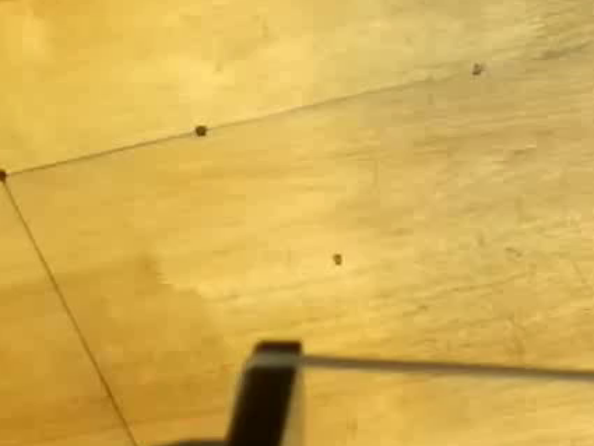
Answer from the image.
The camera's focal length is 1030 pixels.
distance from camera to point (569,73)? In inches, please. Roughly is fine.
about 17 in

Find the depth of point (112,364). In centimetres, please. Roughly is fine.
about 55 cm

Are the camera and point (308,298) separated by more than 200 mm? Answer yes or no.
yes

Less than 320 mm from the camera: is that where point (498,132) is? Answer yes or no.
no

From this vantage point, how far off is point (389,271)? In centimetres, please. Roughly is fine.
about 49 cm

